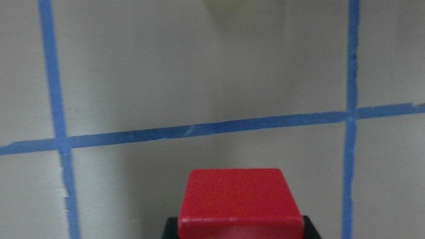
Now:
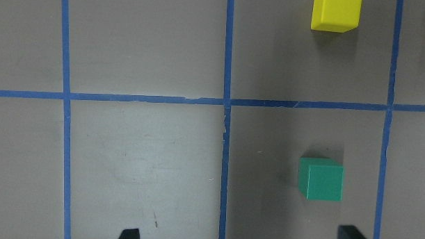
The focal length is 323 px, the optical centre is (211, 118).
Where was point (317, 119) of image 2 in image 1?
[229, 151]
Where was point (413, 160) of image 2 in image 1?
[399, 196]
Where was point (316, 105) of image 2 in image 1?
[224, 128]
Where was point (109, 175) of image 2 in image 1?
out of view
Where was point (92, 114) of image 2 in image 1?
out of view
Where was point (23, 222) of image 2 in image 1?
out of view
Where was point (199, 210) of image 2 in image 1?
out of view
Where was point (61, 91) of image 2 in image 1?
out of view
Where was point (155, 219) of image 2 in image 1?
out of view
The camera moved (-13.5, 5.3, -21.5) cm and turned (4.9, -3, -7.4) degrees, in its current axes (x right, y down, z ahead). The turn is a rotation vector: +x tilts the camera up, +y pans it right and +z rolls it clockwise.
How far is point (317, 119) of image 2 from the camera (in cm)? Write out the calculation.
Match in image 1: (229, 151)
Lens distortion: small
Corrected for the turn = (229, 151) rotated by (-4.9, 3, 7.4) degrees = (240, 183)
Parallax in x = 240 − 317 = -77 px
Pixels from centre = 240 − 211 = 29 px
Depth = (focal length × move right − pixels from centre × move ahead) / parallax = (323 × (-13.5) − 29 × (-21.5)) / (-77) = (-4360.5 − (-623.5)) / (-77) = -3737 / (-77) = 48.5 cm
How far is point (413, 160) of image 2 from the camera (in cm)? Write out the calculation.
Match in image 1: (399, 196)
Lens distortion: small
Corrected for the turn = (399, 196) rotated by (-4.9, 3, 7.4) degrees = (414, 255)
Parallax in y = 255 − 160 = 95 px
Pixels from centre = 255 − 118 = 137 px
Depth = (focal length × move down − pixels from centre × move ahead) / parallax = (323 × 5.3 − 137 × (-21.5)) / 95 = (1711.9 − (-2945.5)) / 95 = 4657.4 / 95 = 49.0 cm
